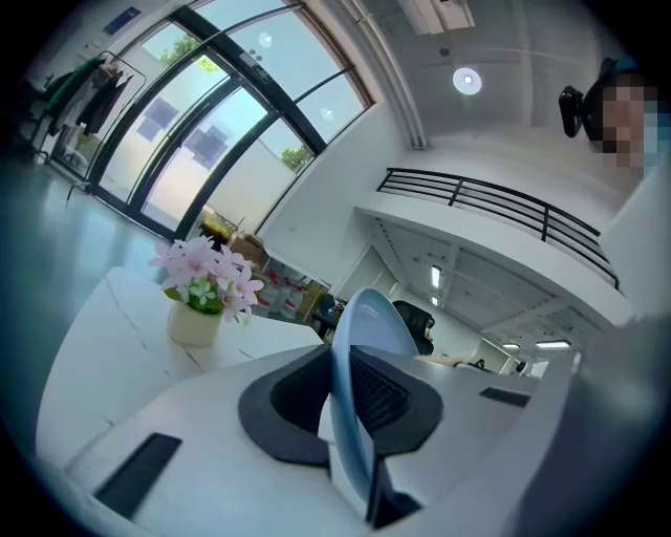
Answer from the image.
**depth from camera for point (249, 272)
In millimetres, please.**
Roughly 246 mm from the viewpoint.

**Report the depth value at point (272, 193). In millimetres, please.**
I'd say 2272 mm.

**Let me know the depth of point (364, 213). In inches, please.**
129.4 in from the camera.

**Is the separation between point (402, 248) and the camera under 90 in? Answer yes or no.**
No.

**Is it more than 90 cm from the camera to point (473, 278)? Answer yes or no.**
Yes.

